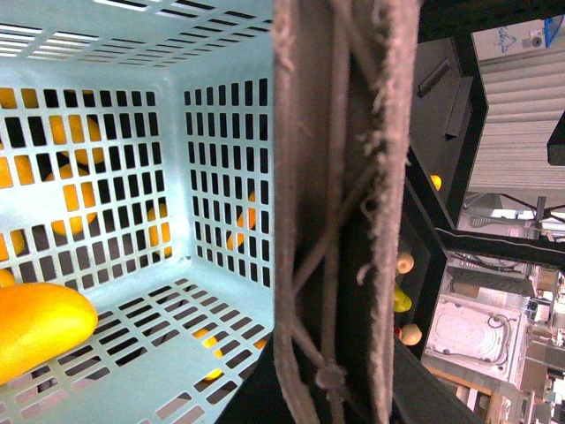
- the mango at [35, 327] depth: 23.5 cm
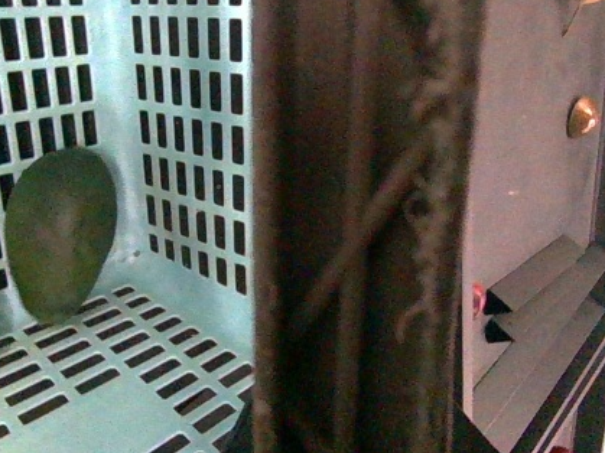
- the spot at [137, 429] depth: 27.1 cm
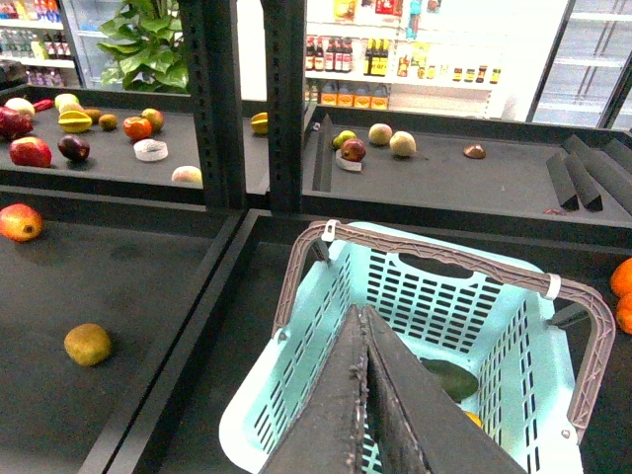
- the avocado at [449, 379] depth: 56.0 cm
